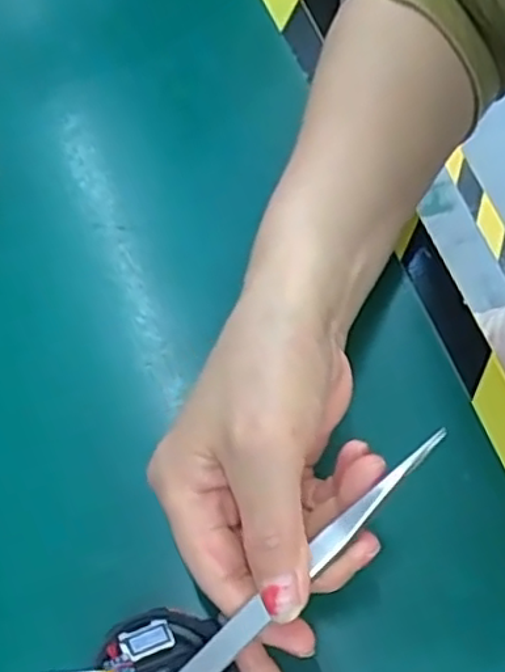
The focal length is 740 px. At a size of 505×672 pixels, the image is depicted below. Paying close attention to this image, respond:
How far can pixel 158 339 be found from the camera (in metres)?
0.34

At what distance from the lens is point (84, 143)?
40.1 cm

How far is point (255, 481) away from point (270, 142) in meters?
0.22

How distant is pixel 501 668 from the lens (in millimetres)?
257

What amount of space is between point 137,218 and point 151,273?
32mm

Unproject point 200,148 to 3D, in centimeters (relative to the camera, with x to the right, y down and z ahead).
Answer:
(-2.7, -8.9, 40.5)

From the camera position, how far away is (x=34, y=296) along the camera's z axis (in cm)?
36.4

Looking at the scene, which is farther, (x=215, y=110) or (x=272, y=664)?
(x=215, y=110)

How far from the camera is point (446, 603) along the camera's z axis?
270 mm

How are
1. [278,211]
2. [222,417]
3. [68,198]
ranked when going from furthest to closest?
[68,198] → [278,211] → [222,417]

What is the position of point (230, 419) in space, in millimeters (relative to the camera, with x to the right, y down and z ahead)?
(-7, 27, 233)

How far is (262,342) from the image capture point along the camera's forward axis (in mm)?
245

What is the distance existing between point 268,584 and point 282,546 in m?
0.01

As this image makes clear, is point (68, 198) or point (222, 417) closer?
point (222, 417)

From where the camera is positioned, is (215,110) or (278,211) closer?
(278,211)

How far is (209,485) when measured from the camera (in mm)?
241

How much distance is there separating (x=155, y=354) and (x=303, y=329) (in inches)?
4.18

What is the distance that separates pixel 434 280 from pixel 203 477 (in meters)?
0.16

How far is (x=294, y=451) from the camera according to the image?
0.23 metres

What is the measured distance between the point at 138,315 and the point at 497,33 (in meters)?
0.19

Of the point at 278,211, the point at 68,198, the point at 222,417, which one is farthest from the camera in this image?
the point at 68,198

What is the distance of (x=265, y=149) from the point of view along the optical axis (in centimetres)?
39.5

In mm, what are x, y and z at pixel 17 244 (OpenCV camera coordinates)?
(-113, -41, 373)
